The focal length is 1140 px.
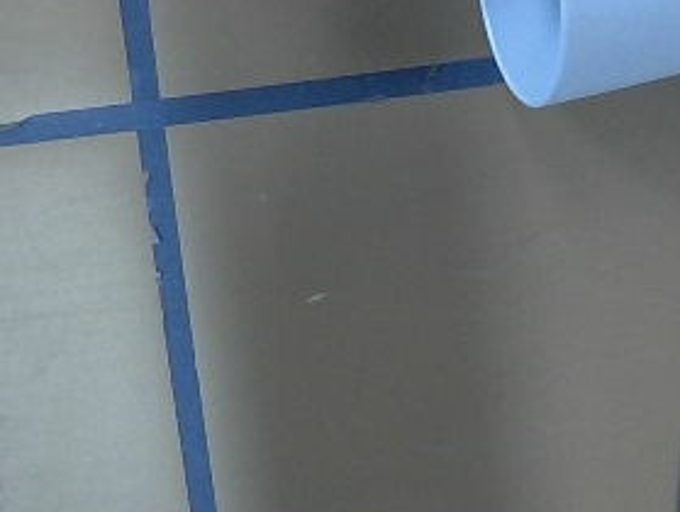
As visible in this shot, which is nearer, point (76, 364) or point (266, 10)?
point (266, 10)

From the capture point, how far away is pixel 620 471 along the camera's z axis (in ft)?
1.447

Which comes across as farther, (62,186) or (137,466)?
(137,466)

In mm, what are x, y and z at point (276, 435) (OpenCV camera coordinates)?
(-24, 66, 427)

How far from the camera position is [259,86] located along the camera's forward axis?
1.293ft

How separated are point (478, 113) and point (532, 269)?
60 mm

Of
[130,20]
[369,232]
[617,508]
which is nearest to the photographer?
[130,20]

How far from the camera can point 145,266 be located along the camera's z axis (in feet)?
1.334

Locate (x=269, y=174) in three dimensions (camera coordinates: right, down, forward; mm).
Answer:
(-25, -29, 402)

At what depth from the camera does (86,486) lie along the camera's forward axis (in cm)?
42.6

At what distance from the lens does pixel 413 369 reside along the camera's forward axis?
424 mm

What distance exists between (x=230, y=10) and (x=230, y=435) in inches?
6.11

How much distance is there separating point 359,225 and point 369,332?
0.132 feet

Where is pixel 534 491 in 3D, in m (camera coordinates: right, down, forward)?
(0.072, 0.088, 0.440)

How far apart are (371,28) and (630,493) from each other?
200 millimetres

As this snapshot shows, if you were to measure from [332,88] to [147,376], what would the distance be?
0.409 ft

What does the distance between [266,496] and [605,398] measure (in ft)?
0.428

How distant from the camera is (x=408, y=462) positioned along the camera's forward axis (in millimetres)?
433

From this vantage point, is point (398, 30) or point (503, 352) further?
point (503, 352)

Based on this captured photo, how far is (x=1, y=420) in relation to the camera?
41.7cm

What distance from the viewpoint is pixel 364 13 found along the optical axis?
0.391m

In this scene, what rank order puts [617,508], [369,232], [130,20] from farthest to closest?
[617,508] > [369,232] > [130,20]

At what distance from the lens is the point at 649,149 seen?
0.411 m
